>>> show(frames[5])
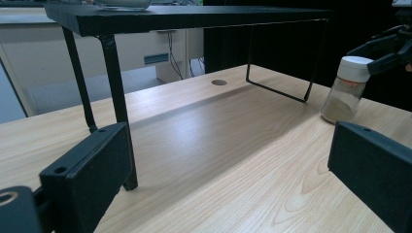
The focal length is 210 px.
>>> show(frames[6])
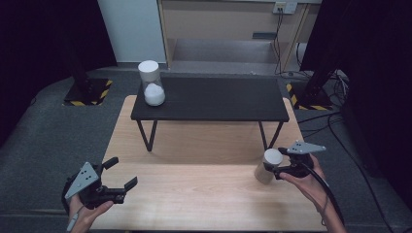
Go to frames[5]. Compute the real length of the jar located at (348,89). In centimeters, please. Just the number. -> 17.3
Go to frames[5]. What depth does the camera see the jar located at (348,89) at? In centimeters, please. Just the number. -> 52.3
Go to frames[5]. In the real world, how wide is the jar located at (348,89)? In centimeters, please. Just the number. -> 7.1
